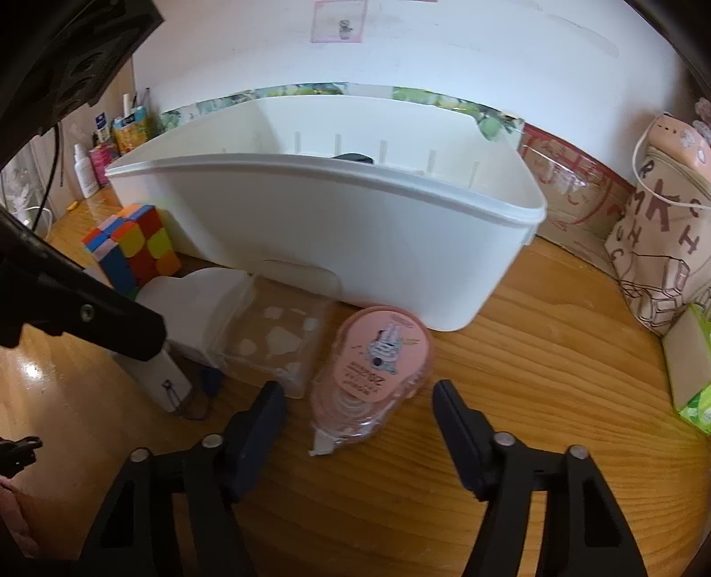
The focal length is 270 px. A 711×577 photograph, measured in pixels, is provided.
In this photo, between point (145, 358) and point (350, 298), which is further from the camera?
point (350, 298)

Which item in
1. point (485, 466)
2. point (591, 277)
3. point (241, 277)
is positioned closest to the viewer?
point (485, 466)

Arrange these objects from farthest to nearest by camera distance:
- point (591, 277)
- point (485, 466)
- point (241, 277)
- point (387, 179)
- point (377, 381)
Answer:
point (591, 277) > point (241, 277) > point (377, 381) > point (387, 179) > point (485, 466)

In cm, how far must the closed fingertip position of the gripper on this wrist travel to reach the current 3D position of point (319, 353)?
2.8

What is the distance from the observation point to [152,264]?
14.5 centimetres

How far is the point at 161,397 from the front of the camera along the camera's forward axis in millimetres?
97

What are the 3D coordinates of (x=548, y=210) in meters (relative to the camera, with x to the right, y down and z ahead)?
(0.235, -0.129, 0.265)

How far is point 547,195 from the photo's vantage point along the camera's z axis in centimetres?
25.6

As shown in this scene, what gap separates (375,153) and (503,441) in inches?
12.66

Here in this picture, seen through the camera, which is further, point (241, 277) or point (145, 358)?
point (241, 277)

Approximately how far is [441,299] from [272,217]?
0.09 metres

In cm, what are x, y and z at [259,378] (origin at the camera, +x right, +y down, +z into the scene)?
(-4.9, 3.2, 12.6)

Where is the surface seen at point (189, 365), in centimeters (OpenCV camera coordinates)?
(-9.3, 2.8, 12.7)

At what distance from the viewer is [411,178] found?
3.24 inches

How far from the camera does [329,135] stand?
290 millimetres

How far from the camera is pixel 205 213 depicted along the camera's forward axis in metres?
0.13

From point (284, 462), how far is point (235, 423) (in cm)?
3.8

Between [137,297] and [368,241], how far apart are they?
0.499 ft

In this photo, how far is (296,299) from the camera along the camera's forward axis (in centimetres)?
15.6

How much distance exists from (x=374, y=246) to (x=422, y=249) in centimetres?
2.1

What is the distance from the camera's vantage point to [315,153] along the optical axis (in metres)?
0.31

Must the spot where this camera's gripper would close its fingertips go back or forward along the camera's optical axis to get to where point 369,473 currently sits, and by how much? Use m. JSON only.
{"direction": "back", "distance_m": 0.026}

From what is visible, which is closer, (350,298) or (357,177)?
(357,177)

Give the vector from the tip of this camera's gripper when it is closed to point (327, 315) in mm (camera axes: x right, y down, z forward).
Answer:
(-19, -36, 22)

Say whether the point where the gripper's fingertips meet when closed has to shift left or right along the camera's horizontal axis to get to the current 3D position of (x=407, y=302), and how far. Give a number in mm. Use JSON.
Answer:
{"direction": "right", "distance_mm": 22}

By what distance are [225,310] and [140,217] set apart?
9.3 cm

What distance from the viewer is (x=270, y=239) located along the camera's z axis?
0.13 m
